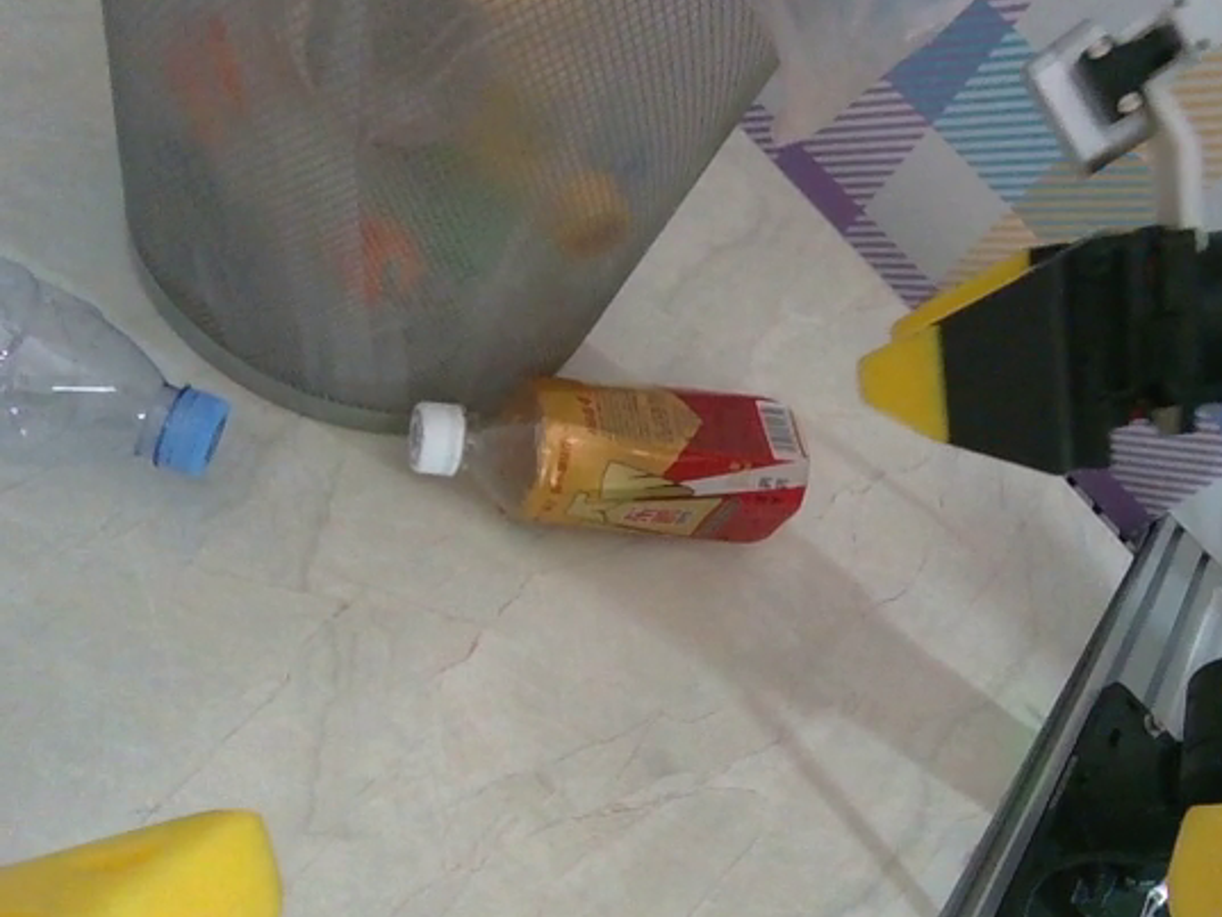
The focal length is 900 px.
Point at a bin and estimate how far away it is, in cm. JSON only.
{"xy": [401, 176], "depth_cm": 28.2}
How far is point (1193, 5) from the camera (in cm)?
23.7
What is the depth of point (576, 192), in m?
0.311
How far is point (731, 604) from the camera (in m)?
0.455
